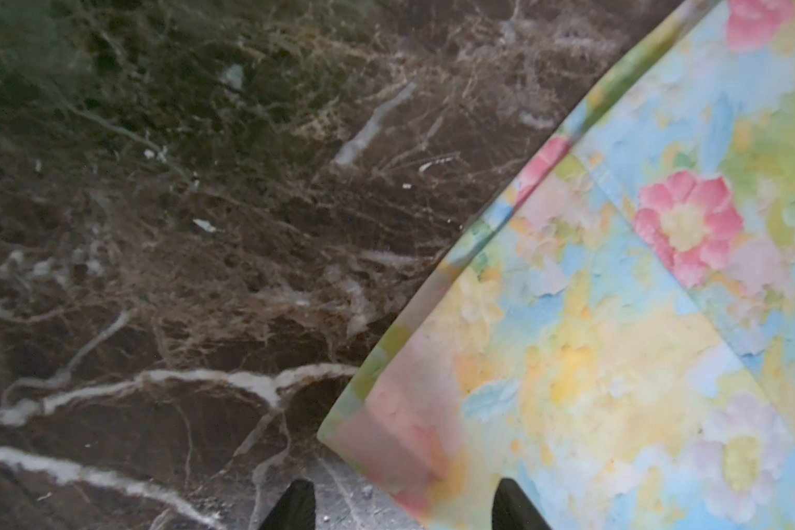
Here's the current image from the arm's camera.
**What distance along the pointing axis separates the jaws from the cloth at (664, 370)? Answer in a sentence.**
That'd be 5.0 cm.

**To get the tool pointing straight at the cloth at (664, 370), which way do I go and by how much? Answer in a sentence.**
That's 10.4 cm right and 0.3 cm up.

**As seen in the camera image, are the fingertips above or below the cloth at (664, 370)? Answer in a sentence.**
The fingertips appear below the cloth at (664, 370) in the camera image.

